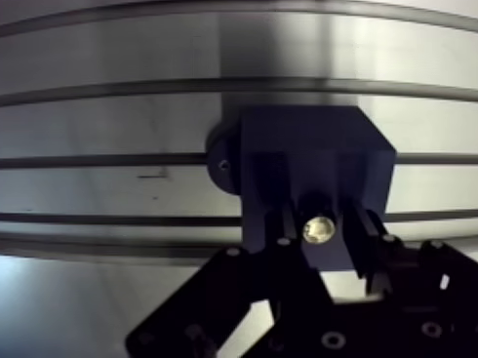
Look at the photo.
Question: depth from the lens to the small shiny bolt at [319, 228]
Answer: It's 177 millimetres away.

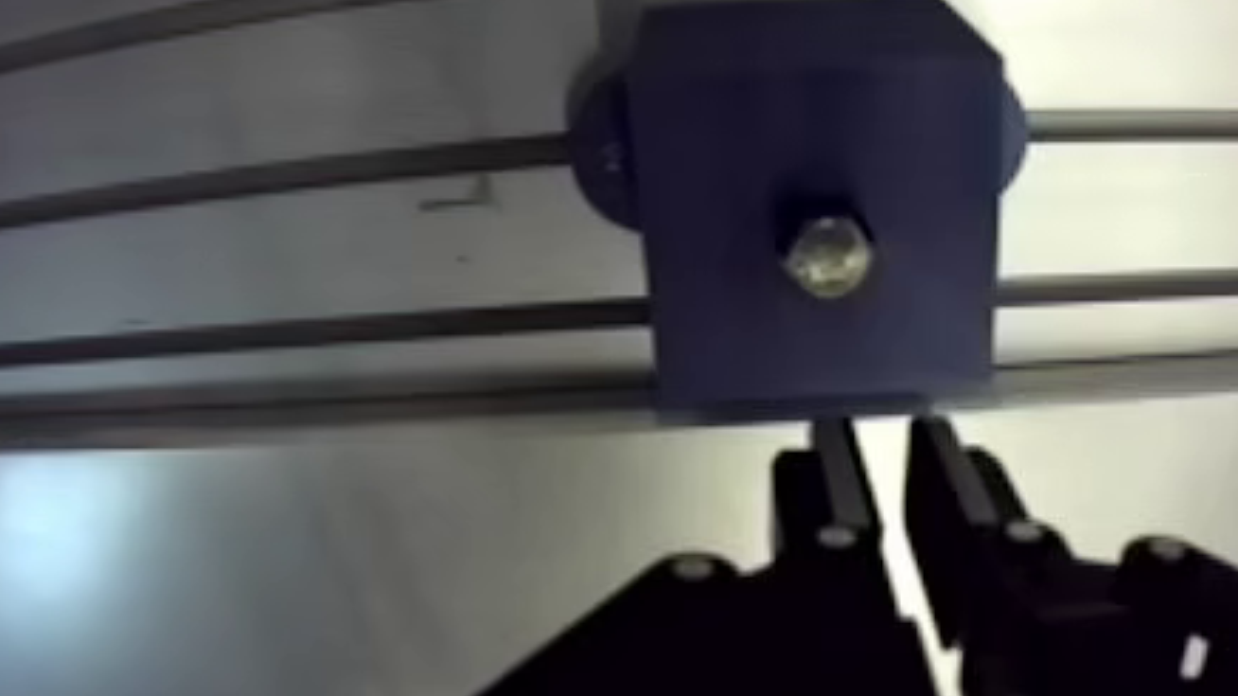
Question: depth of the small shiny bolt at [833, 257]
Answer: It's 212 millimetres away.

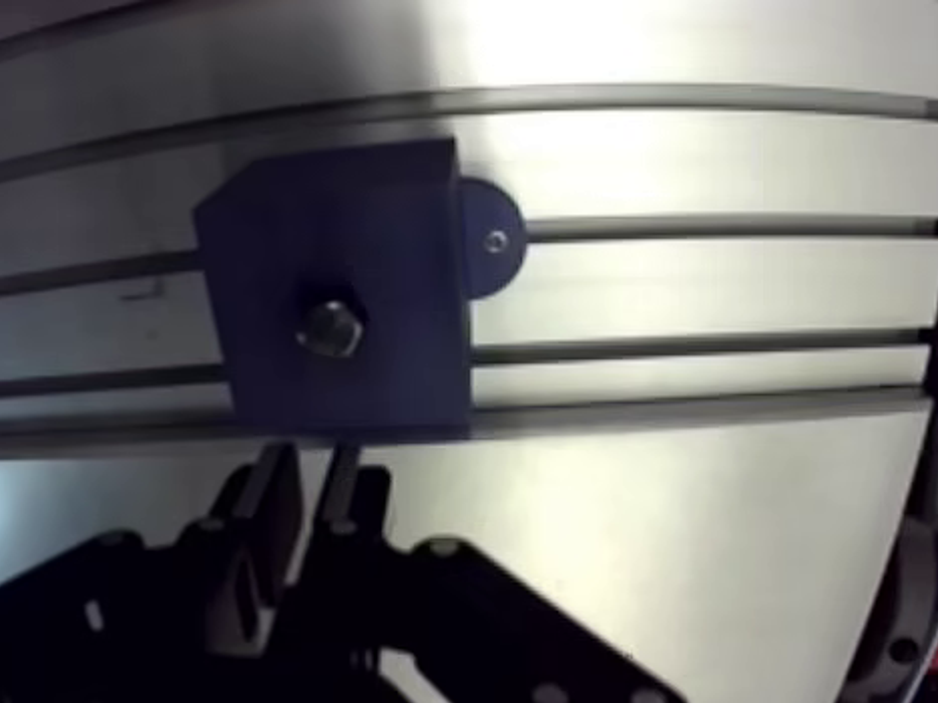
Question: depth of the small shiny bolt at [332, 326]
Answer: It's 211 millimetres away.

